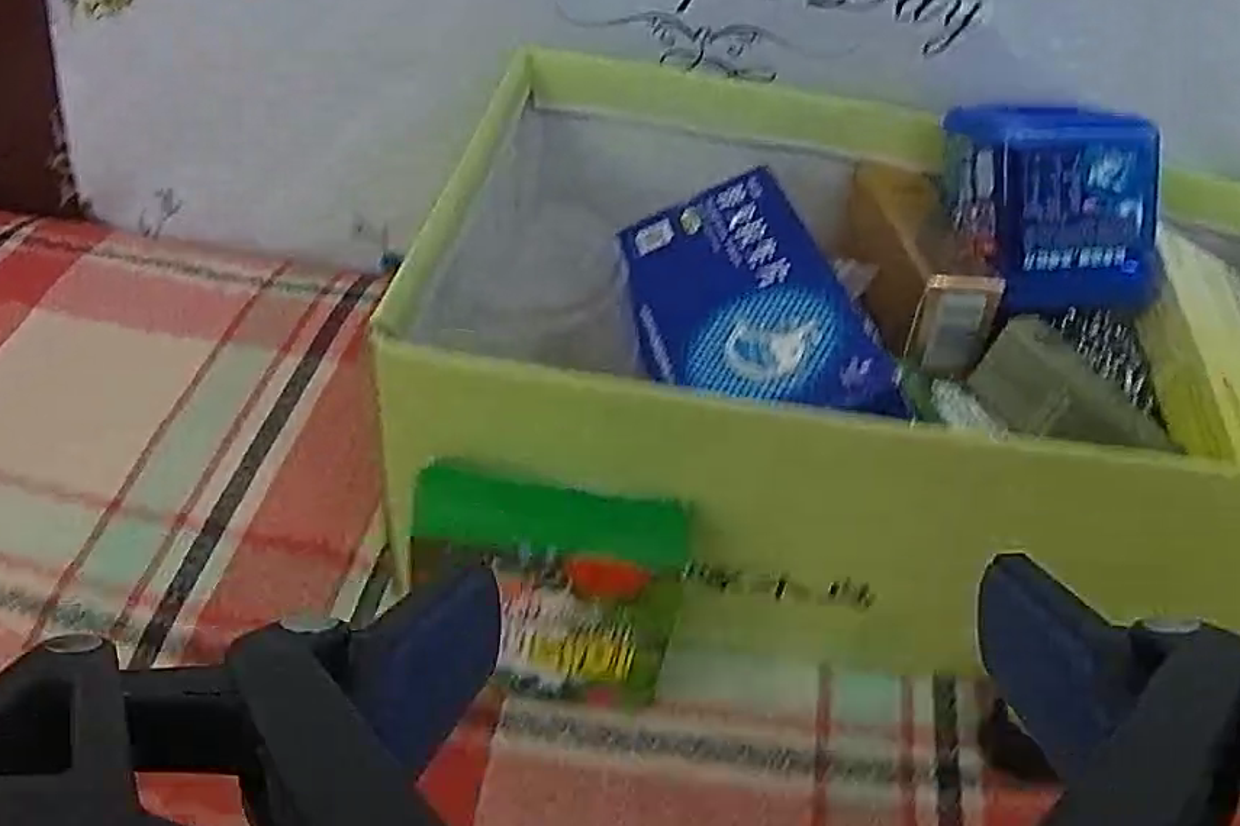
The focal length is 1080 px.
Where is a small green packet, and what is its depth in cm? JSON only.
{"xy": [588, 570], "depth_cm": 22.1}
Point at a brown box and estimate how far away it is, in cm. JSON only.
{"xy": [934, 302], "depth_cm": 29.1}
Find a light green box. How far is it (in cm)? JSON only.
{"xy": [853, 536], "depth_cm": 24.1}
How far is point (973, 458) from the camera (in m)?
0.22
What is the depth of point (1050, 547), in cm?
24.0
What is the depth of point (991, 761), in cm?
25.7
